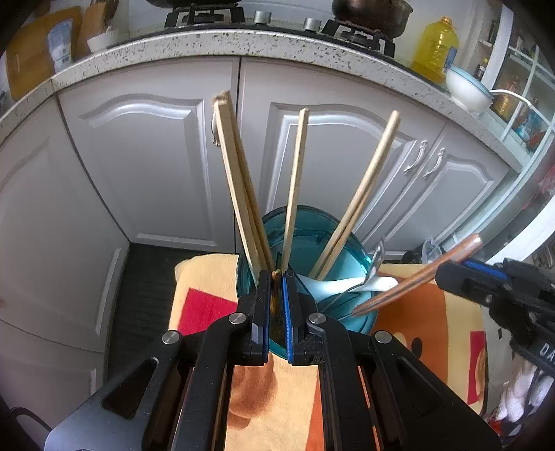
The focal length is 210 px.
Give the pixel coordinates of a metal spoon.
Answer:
[376,257]

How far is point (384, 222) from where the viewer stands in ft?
2.078

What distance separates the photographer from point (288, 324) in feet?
0.260

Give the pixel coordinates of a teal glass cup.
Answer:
[312, 239]

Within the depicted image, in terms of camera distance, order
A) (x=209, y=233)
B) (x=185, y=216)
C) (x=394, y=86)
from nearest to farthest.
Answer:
(x=394, y=86) → (x=185, y=216) → (x=209, y=233)

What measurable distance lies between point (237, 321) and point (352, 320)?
0.125 meters

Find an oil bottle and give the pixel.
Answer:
[439,49]

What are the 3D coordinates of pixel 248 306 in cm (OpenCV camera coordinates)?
(-1.2, 3.6, 9.1)

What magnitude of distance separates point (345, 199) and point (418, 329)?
37.4 centimetres

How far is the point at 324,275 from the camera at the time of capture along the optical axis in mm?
204

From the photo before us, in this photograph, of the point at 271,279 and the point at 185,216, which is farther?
the point at 185,216

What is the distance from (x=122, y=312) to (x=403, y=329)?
85.2 cm

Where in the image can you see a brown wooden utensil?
(416,274)

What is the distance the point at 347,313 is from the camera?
0.174m

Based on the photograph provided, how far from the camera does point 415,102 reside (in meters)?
0.296

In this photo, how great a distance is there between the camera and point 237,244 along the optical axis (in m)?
0.742

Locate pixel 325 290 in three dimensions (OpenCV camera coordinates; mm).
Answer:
(48, 59, 190)

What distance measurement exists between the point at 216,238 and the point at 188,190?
23.4 cm

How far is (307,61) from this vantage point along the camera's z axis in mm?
247

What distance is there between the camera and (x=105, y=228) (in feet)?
1.827

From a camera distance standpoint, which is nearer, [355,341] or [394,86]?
[355,341]

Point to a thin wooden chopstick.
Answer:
(276, 295)

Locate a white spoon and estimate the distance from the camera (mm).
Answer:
(350,284), 174 mm
